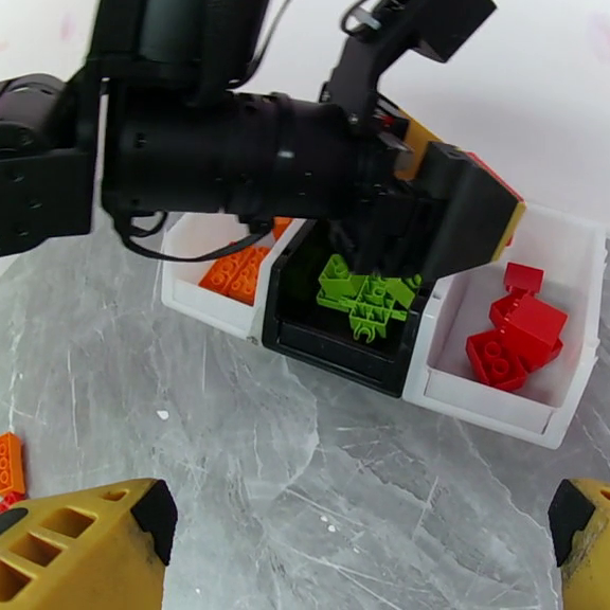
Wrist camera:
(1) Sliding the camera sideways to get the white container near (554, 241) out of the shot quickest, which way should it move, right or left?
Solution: Left.
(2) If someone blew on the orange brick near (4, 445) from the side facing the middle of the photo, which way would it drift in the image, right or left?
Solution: Left.
